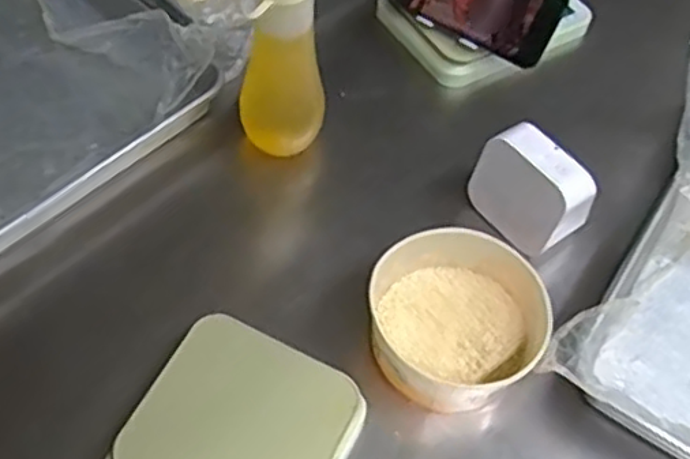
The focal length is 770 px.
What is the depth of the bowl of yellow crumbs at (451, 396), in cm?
60.1
